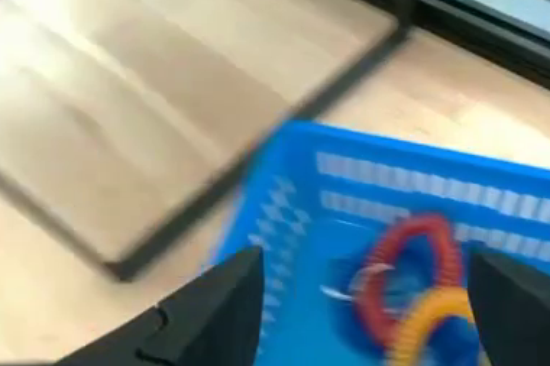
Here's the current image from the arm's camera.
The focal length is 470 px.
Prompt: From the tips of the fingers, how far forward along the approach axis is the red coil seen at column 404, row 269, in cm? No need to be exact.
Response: around 8 cm

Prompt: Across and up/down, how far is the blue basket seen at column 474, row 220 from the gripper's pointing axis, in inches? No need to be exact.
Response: right 2 in, then down 1 in

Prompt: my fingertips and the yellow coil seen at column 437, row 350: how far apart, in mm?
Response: around 84 mm

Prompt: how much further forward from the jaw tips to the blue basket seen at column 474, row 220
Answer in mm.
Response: around 85 mm

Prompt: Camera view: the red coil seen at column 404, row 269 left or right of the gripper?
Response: right

